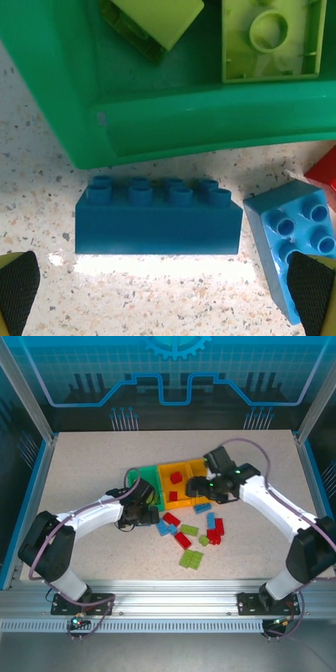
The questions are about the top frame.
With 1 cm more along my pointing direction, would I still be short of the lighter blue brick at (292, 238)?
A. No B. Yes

B

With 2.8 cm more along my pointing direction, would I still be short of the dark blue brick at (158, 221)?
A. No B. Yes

A

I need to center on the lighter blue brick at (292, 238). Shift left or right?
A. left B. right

B

